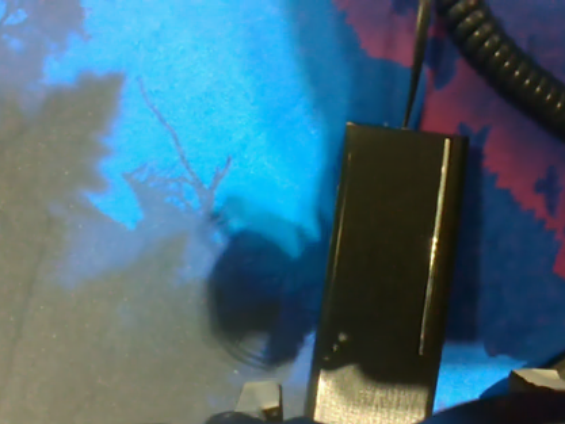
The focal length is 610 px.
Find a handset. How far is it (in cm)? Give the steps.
Pixel: (388, 271)
Edges: (327, 275), (447, 292)
Size in the image = √((447 - 327)² + (292 - 275)²) = 121 px
True size ≈ 4.4 cm
Depth = focal length · true size / size in the image = 610 · 4.4 / 121 = 22.2 cm
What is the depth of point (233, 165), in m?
0.245
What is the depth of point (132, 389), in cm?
26.1
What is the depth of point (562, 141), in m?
0.236
